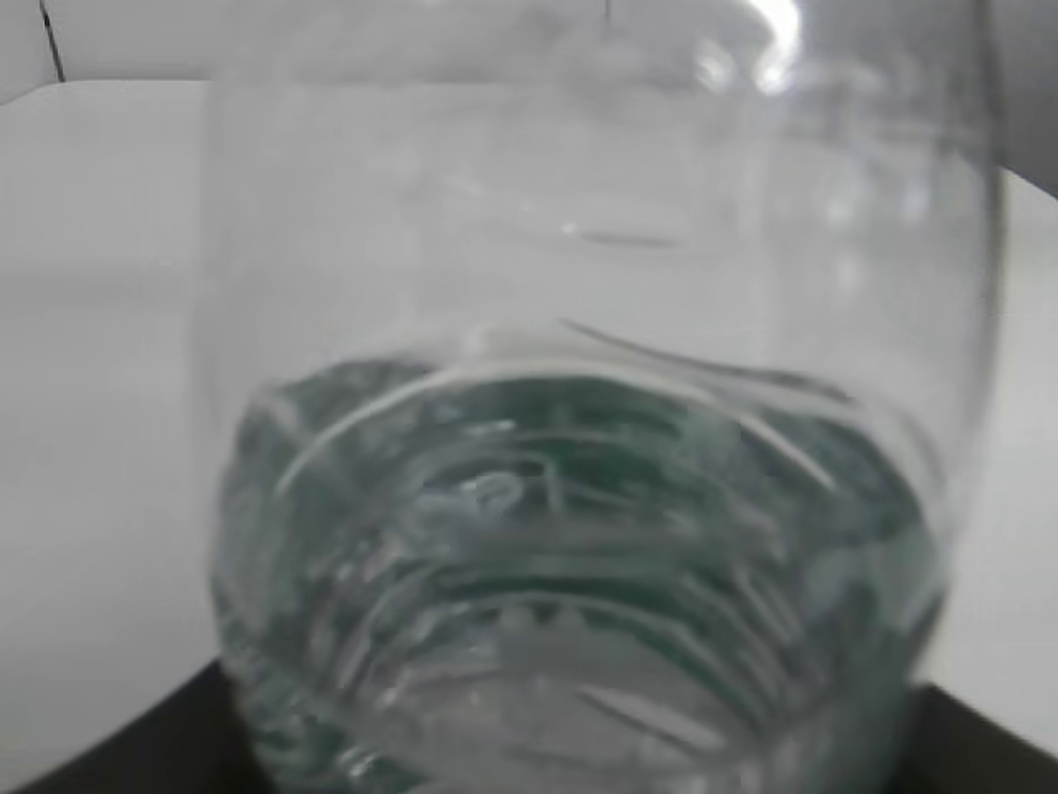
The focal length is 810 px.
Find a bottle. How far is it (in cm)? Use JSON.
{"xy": [597, 315], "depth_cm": 30.8}
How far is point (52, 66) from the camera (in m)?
0.586
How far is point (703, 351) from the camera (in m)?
0.289
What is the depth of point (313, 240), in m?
0.350
